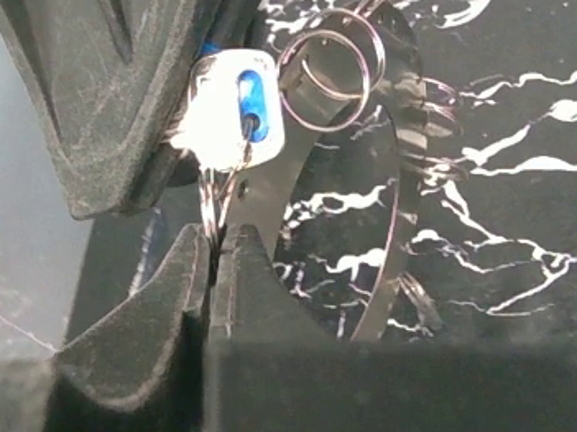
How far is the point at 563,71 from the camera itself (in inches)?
12.99

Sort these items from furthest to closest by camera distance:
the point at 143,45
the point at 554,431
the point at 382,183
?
1. the point at 382,183
2. the point at 143,45
3. the point at 554,431

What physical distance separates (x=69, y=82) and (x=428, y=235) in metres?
0.222

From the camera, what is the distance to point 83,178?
0.485 feet

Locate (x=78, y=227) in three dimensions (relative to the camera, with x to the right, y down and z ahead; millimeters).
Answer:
(-145, 8, 485)

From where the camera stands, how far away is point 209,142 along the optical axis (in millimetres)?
146

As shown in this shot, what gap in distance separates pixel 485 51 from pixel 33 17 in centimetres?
26.6

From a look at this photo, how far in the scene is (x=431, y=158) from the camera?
0.351m

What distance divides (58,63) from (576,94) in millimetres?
252

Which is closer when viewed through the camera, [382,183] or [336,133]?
[382,183]

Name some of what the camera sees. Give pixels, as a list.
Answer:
- small wire ring [217, 212]

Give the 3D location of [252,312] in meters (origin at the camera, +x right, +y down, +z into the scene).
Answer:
(-0.005, 0.012, 0.093)

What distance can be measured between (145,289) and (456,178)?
258 mm

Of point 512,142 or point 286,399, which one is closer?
point 286,399

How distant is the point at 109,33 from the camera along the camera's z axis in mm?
142

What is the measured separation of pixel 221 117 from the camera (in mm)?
145

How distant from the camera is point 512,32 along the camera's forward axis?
13.97 inches

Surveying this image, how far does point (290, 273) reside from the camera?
1.216ft
